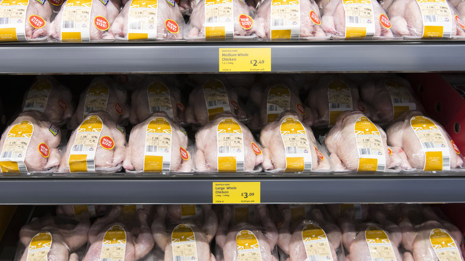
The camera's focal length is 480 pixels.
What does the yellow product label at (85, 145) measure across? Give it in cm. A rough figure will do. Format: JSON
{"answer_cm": 6}
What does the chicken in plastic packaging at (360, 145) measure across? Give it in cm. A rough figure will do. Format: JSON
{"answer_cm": 15}
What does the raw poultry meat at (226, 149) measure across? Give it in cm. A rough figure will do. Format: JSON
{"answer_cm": 18}
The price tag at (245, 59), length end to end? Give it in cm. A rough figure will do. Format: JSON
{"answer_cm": 12}
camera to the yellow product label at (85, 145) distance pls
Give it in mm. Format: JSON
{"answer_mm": 1261}
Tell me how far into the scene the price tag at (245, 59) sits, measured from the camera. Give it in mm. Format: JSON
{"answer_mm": 1141}
